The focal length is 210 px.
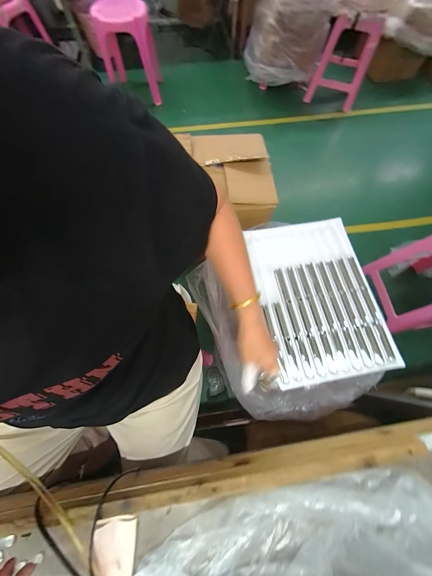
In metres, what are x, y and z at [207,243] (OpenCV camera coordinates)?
(-0.014, -0.068, 0.330)

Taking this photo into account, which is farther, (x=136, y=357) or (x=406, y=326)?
(x=406, y=326)

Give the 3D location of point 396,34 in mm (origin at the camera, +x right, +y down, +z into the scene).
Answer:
(1383, -1944, 1648)

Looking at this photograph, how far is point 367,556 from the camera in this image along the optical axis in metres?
0.287

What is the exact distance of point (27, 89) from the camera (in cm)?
14.5

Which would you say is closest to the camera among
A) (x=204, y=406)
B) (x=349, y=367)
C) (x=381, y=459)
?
(x=381, y=459)

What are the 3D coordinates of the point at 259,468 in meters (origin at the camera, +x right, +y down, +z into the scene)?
(0.067, 0.277, 0.331)

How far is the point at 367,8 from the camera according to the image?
1.405m

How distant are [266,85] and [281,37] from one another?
0.257 meters

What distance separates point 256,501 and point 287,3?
2.439m

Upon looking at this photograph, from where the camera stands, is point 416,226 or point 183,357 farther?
point 416,226

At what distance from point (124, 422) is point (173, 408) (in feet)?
0.337

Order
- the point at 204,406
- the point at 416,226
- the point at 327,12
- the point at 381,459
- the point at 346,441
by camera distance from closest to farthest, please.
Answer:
1. the point at 381,459
2. the point at 346,441
3. the point at 204,406
4. the point at 416,226
5. the point at 327,12

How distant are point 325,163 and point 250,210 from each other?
145.6 centimetres

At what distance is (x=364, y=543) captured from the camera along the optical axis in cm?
29.6

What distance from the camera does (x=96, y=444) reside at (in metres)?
0.577

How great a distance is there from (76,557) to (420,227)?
176.3 centimetres

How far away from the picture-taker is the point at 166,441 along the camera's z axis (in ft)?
1.423

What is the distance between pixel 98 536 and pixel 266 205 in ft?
2.663

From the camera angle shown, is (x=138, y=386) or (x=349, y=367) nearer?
(x=138, y=386)

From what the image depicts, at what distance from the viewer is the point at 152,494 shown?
0.311 m

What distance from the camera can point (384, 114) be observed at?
1.754 metres

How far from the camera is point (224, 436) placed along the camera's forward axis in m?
0.809
